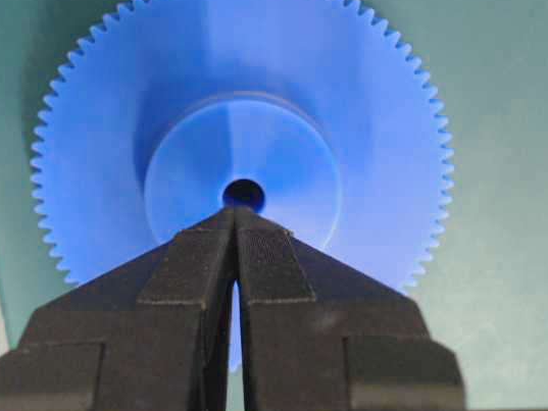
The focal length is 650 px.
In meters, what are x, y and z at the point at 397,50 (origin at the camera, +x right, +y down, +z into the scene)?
(0.034, -0.043, 0.180)

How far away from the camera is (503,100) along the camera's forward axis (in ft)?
0.653

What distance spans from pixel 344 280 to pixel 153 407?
39mm

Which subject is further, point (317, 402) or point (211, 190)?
point (211, 190)

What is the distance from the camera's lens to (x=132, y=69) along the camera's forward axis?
0.581 feet

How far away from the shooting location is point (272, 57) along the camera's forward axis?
178 millimetres

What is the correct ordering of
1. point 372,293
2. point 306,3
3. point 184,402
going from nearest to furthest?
point 184,402, point 372,293, point 306,3

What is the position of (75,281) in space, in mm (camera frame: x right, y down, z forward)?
(-61, 23, 197)

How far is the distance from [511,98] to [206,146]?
3.74 inches

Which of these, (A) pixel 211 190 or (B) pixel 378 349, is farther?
(A) pixel 211 190

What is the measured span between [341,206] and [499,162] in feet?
0.189

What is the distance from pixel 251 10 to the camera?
0.174 metres

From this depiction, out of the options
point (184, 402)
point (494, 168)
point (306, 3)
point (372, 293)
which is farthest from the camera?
point (494, 168)

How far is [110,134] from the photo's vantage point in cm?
18.2

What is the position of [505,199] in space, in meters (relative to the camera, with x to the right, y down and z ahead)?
(0.074, -0.002, 0.210)

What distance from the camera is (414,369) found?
0.268ft

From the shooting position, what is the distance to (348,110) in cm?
18.4

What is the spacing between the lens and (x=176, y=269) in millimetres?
115

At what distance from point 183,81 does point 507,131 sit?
101 millimetres

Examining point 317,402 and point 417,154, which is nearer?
point 317,402

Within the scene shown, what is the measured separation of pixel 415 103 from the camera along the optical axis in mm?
185

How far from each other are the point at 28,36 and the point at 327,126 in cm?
9.0
